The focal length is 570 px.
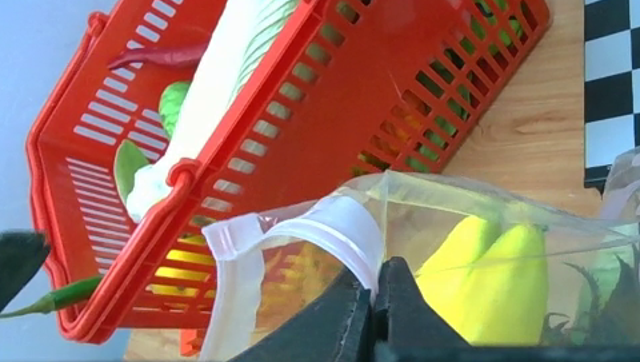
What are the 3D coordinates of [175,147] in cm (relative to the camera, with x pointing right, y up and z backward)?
(-9.8, 2.3, -41.8)

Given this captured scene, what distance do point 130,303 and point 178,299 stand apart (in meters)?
0.041

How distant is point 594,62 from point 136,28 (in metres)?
0.449

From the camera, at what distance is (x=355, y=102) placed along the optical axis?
42.9cm

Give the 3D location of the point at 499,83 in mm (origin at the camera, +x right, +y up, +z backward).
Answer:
(164, 89, -505)

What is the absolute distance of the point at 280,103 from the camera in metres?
0.393

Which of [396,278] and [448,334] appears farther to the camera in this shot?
[396,278]

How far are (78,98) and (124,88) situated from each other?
0.151 ft

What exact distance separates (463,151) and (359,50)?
0.175m

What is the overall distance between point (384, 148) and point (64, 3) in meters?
0.588

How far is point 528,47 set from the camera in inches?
19.61

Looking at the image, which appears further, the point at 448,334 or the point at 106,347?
the point at 106,347

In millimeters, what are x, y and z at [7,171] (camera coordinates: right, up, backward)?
(-399, 11, -804)

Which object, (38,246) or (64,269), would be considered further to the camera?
(64,269)

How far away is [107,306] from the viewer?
40.5 centimetres

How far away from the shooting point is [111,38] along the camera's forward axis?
2.019ft

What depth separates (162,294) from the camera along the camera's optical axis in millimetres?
434

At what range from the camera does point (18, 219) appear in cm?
81.2

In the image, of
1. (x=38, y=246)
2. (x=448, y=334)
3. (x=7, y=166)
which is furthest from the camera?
(x=7, y=166)

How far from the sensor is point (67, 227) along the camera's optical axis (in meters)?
0.524

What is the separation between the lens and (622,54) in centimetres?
40.2

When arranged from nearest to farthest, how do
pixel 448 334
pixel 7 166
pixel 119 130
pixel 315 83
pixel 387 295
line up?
pixel 448 334 < pixel 387 295 < pixel 315 83 < pixel 119 130 < pixel 7 166

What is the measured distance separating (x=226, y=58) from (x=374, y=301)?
1.022 feet
